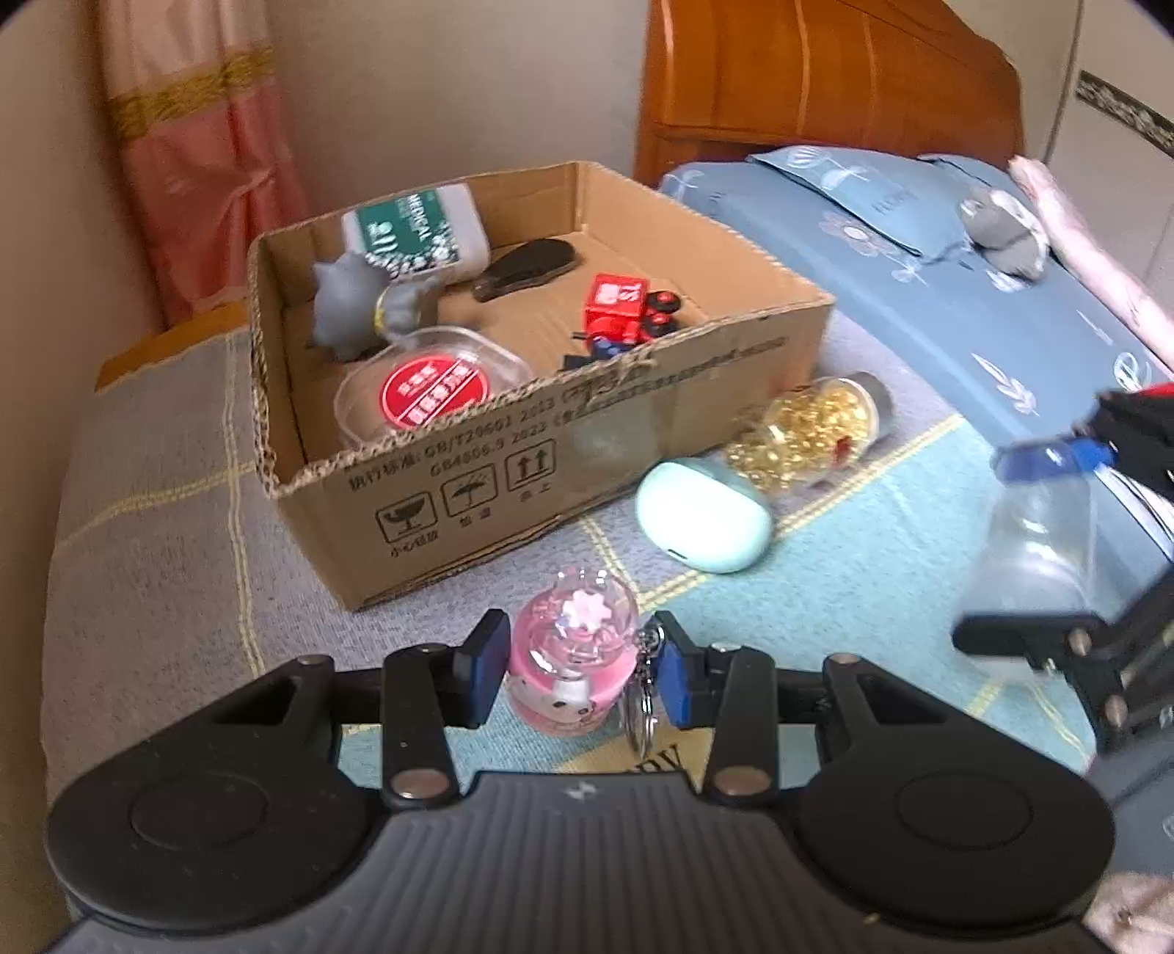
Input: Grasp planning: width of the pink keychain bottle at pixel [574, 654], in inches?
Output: 1.2 in or so.
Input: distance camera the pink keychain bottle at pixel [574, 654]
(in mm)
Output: Maybe 128 mm.
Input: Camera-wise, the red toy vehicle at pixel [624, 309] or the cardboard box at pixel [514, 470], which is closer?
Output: The cardboard box.
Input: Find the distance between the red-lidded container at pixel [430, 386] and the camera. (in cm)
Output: 20.9 cm.
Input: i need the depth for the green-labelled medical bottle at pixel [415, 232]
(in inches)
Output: Close to 11.7 in.
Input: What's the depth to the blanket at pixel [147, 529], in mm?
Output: I'd say 214 mm.
